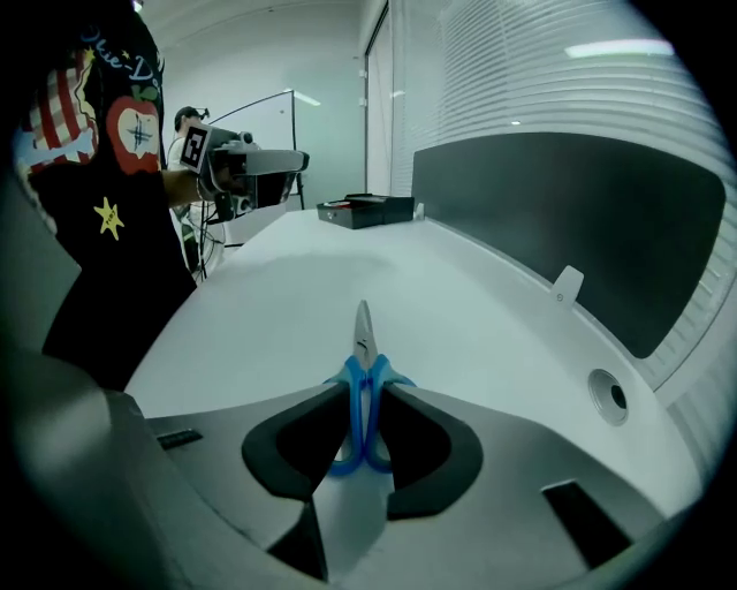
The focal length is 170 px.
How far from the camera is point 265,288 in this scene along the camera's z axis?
8.91 inches

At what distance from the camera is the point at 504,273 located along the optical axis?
0.877ft

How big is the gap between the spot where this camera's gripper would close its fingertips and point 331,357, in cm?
4.0

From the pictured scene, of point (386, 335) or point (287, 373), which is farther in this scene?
point (386, 335)

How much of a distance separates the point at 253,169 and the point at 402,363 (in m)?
0.28

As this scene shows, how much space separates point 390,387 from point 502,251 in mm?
371

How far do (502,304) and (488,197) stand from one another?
270 mm

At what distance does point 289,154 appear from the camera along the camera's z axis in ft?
0.57

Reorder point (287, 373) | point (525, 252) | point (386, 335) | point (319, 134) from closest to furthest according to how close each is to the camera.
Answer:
1. point (287, 373)
2. point (386, 335)
3. point (525, 252)
4. point (319, 134)

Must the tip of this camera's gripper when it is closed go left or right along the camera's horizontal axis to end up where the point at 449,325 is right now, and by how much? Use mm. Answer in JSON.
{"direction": "right", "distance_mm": 93}

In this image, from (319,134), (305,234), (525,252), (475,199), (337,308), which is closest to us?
(337,308)

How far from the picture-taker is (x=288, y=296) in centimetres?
21.0

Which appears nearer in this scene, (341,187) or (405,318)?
(405,318)

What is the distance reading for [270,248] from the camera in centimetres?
36.9

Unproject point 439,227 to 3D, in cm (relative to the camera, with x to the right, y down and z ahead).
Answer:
(23.4, -21.4, 52.3)

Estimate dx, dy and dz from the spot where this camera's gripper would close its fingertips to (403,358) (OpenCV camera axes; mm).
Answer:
(37, 2, 31)

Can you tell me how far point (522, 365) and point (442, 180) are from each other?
0.54 meters

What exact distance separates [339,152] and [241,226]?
53.91 inches

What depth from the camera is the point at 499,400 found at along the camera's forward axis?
0.10 meters

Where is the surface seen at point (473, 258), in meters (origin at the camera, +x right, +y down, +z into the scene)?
(0.213, -0.069, 0.312)

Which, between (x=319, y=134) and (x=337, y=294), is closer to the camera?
(x=337, y=294)

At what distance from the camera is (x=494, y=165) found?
0.27 meters

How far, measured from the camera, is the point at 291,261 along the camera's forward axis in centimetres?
30.5

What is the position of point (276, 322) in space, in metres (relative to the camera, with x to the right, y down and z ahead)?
(-0.097, 0.031, 0.172)

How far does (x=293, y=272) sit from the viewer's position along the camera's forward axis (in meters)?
0.27

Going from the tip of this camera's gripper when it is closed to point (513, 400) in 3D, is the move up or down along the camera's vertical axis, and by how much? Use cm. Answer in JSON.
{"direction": "down", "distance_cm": 3.1}

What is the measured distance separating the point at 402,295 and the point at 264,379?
0.17 meters
